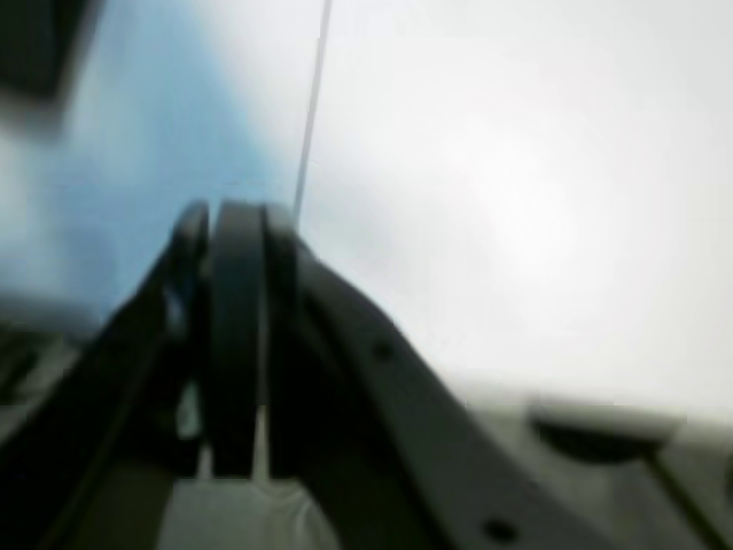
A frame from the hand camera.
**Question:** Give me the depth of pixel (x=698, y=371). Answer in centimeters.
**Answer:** Somewhere near 20.7 cm.

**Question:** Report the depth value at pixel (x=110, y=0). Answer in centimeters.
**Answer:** 17.7 cm from the camera.

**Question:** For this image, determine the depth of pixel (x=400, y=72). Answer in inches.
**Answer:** The camera is 7.3 in from pixel (x=400, y=72).

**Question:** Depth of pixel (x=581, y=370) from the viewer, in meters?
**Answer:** Approximately 0.206 m.

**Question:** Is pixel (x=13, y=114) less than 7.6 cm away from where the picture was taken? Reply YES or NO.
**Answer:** NO

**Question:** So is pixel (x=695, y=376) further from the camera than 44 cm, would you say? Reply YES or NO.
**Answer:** NO

